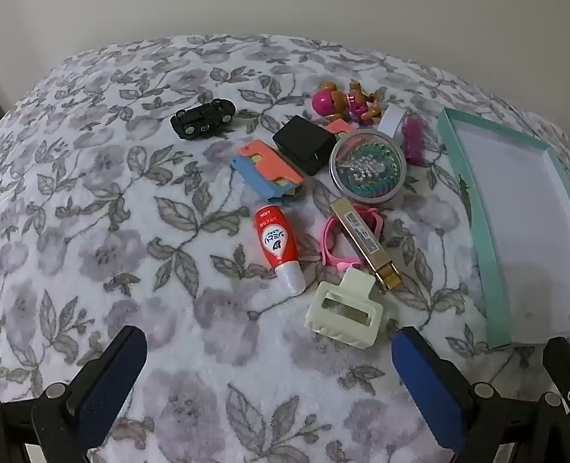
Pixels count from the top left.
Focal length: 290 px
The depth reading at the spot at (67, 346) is 19.0 cm.
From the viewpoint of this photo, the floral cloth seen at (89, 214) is 25.9 cm away.
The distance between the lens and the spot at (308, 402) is 18.2 cm.
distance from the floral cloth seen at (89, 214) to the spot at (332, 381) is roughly 28.4 cm
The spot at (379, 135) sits 24.3 cm from the camera.
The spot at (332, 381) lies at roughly 19.1 cm from the camera.
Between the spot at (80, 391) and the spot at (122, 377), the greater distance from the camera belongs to the spot at (122, 377).
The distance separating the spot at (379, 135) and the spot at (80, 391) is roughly 26.8 cm.
